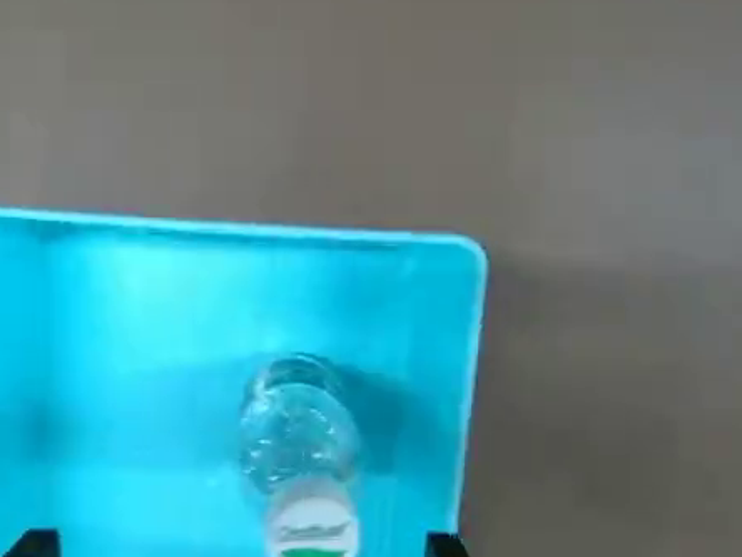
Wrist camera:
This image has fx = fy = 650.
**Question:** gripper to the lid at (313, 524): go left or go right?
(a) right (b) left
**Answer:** a

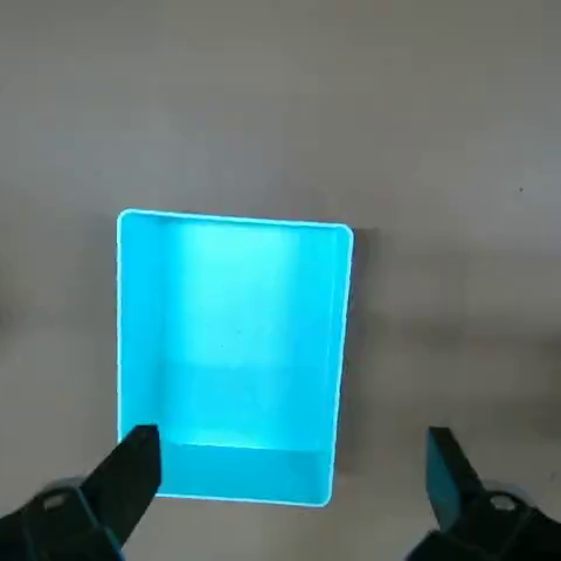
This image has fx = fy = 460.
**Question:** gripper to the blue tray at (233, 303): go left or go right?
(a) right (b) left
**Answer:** b

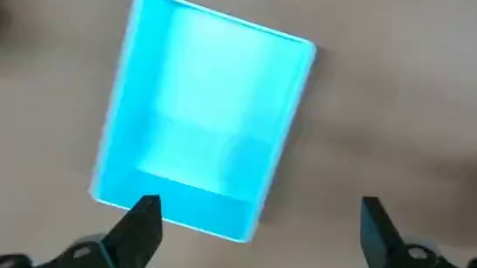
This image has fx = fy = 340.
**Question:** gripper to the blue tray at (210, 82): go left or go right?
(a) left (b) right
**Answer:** a

